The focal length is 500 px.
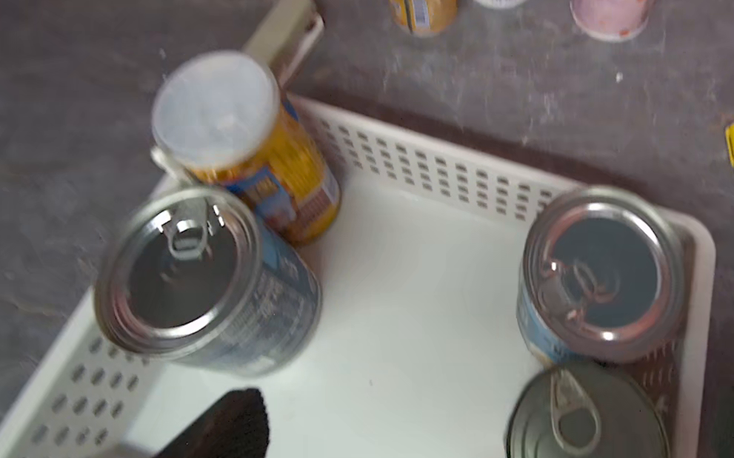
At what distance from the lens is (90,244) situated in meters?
0.456

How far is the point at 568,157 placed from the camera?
15.15 inches

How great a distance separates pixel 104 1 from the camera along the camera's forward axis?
0.555 m

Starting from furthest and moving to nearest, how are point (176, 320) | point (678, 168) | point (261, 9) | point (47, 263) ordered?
point (261, 9) → point (47, 263) → point (678, 168) → point (176, 320)

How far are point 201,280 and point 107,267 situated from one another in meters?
0.051

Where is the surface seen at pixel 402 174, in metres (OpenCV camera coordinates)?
(0.029, -0.039, 0.380)

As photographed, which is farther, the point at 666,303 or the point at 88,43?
the point at 88,43

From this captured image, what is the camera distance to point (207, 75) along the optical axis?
301mm

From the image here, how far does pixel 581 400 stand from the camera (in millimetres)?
235

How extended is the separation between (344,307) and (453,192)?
4.36 inches

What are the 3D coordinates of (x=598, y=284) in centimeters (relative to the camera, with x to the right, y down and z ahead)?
(12.0, 2.8, 24.7)

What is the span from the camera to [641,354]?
23.0cm

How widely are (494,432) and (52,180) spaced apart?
40.4 cm

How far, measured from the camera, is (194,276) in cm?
30.2

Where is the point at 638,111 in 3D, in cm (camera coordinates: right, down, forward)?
(23.2, -9.2, 38.1)

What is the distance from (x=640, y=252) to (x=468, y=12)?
30.0cm

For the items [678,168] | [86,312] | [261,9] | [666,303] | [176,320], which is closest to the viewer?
[666,303]

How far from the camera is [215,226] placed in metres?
0.309

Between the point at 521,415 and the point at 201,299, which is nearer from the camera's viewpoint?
the point at 521,415

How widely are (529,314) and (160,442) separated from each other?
25.9 centimetres

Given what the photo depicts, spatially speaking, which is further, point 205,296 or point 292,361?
point 292,361

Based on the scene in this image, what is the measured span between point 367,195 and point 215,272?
14.5 cm

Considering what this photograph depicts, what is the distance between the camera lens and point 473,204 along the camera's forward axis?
37.1 cm
